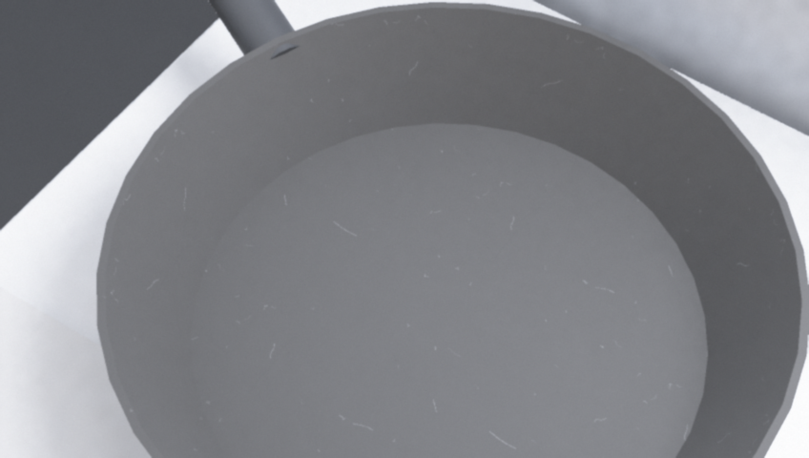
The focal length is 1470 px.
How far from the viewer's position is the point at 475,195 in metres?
0.564

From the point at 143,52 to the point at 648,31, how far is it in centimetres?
107.8

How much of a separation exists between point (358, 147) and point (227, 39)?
83 mm

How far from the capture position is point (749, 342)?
0.506 m

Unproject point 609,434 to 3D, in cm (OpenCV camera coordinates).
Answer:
(7.0, 7.1, 50.7)

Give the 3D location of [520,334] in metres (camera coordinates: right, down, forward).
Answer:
(0.042, 0.038, 0.529)

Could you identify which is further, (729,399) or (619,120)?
(619,120)

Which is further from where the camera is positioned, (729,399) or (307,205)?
(307,205)

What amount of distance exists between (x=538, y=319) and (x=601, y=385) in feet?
0.112

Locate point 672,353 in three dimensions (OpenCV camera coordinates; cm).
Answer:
(9.6, 4.4, 52.5)

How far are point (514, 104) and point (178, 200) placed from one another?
13.8 centimetres

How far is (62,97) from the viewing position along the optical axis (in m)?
1.573

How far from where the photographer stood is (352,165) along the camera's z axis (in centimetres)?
57.2

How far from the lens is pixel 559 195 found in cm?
56.5

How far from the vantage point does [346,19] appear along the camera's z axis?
56.0 centimetres

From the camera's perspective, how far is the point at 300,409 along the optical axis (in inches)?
20.14

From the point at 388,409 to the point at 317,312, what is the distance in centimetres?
4.7

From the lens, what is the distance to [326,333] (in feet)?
1.736

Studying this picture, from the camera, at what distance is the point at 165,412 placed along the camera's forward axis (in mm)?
484

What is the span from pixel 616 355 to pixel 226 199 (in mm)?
156
